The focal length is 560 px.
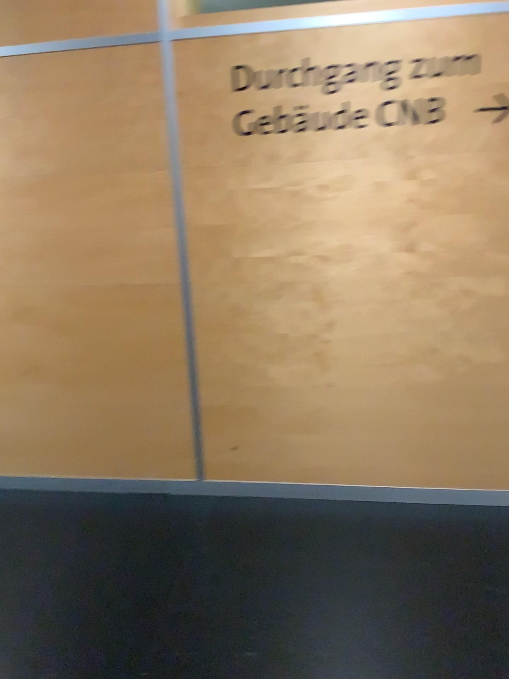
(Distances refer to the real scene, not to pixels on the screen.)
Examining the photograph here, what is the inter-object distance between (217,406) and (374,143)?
53.6 inches

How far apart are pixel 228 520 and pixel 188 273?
1147 mm

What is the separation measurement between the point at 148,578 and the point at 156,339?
1.03 metres

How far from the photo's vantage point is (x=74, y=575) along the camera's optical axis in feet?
7.34

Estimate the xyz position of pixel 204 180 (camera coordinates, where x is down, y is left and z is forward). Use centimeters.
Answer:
(-65, 21, 242)

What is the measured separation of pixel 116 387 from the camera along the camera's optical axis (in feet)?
8.95

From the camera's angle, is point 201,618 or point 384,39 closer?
point 201,618

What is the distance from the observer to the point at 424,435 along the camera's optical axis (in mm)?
2584

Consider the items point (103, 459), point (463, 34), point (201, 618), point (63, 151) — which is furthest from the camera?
point (103, 459)

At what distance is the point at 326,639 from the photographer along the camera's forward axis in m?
1.86

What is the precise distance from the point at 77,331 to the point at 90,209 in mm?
580

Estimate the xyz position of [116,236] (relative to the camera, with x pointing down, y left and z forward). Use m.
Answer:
(-0.43, 0.62, 2.53)

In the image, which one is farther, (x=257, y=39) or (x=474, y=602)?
(x=257, y=39)

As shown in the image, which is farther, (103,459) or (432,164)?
(103,459)

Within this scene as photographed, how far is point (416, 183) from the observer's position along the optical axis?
2312mm

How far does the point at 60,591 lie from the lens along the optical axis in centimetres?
215

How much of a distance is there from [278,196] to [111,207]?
747 mm

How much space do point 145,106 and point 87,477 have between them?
1.82m

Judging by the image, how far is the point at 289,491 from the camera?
275 cm

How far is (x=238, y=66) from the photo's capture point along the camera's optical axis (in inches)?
89.7

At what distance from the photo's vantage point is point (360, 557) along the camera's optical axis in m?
2.26

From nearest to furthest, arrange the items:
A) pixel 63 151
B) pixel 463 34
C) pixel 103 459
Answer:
pixel 463 34, pixel 63 151, pixel 103 459

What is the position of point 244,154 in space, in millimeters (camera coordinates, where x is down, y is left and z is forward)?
(-752, 40, 2371)
